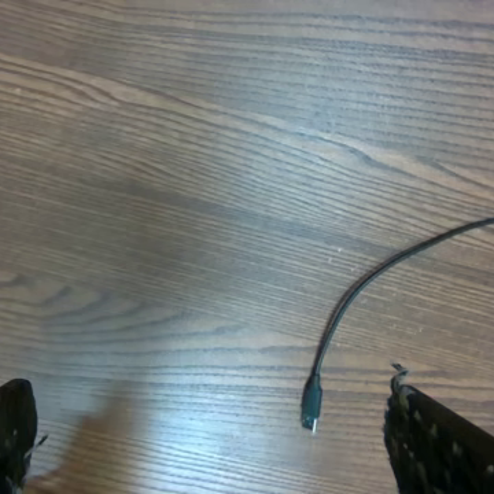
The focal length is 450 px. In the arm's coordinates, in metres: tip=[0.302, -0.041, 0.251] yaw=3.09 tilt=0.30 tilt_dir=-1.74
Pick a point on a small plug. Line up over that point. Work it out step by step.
Small plug: at (313, 393)
Spot straight below the gripper: (201, 237)
Offset right in the image ≈ 0.096 m
Offset up in the image ≈ -0.131 m
Image right, in the arm's axes = (cos(yaw), sin(yaw)) = (cos(3.09), sin(3.09)) = (-0.999, 0.052)
Image up, in the arm's axes = (-sin(yaw), cos(yaw)) = (-0.052, -0.999)
Move = offset right × image right + offset up × image up = 0.096 × (-0.999, 0.052) + (-0.131) × (-0.052, -0.999) = (-0.089, 0.136) m
Target = tip + move = (0.302, -0.041) + (-0.089, 0.136) = (0.213, 0.095) m
Distance to move = √((-0.089)² + 0.136²) = 0.163 m
Lined up before the move (within 0.02 m)? 0.163 ≥ 0.02, so no
